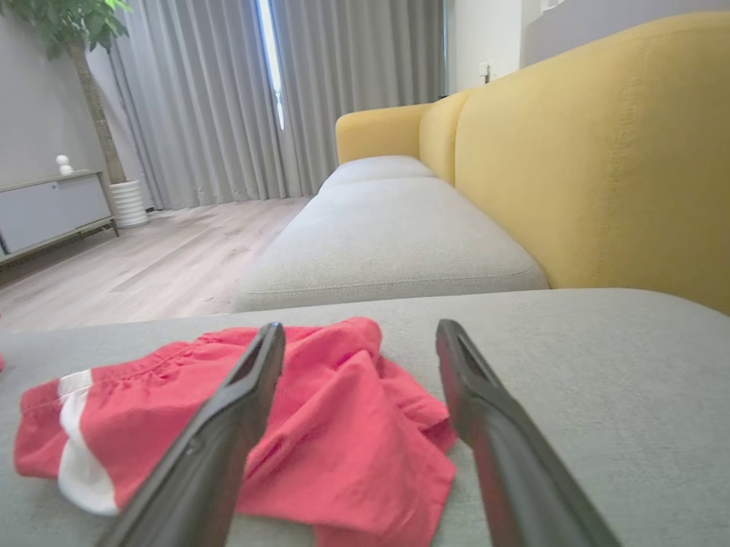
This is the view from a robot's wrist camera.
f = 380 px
Relative to the camera, is the spot at pixel (220, 231) farther off than the spot at pixel (504, 80)? Write 1 for yes and 0 for no.
1
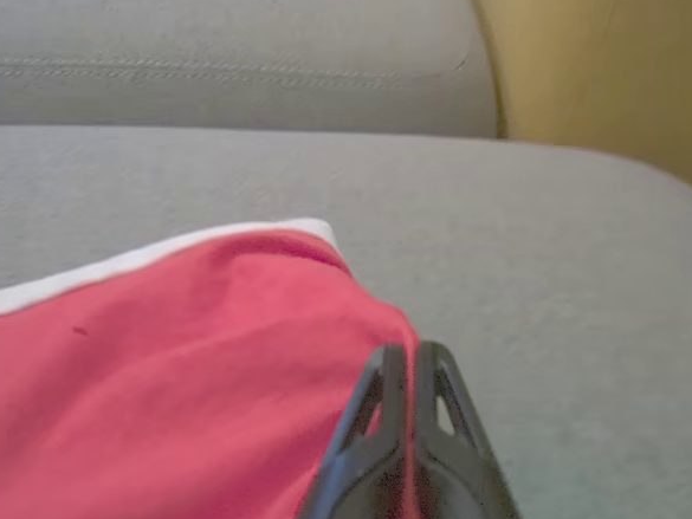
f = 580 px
Relative to the camera, is the spot at pixel (90, 226) farther off than the spot at pixel (459, 33)? Write 1 for yes and 0 for no.
0
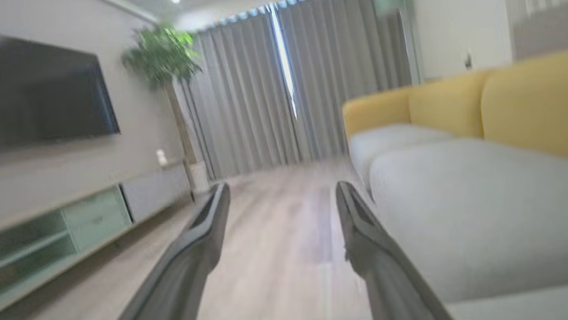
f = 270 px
Relative to the camera, is the spot at pixel (69, 53) farther off than the spot at pixel (122, 287)? Write 1 for yes and 0 for no.
1
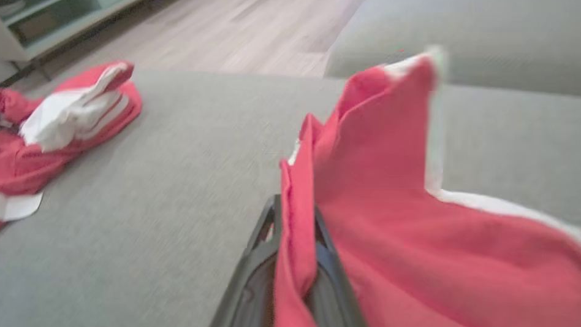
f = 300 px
Relative to the camera, is the spot at pixel (493, 228) farther off than the spot at pixel (102, 3)? Write 1 for yes and 0 for no.
0
